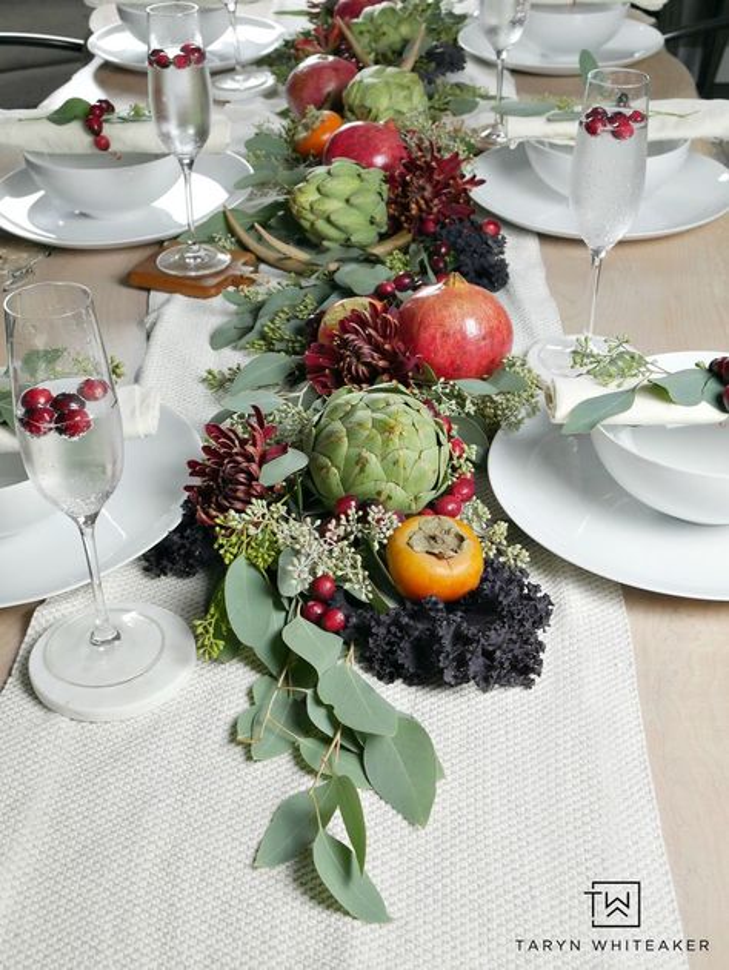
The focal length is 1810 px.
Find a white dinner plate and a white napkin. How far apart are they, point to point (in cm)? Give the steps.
White dinner plate: pixel (563, 66), depth ≈ 223.0 cm
White napkin: pixel (635, 415), depth ≈ 128.7 cm
Offset in the image plane ≈ 46.8 cm
Depth offset = 223.0 - 128.7 = 94.3 cm
Total distance = √(offset in the image plane² + depth offset²) = √(46.8² + 94.3²) = 105.3 cm
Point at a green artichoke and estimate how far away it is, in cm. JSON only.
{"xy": [379, 449], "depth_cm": 125.9}
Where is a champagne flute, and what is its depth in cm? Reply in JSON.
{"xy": [603, 185], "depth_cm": 147.7}
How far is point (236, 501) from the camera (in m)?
1.28
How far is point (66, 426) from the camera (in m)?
1.13
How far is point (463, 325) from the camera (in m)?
1.45
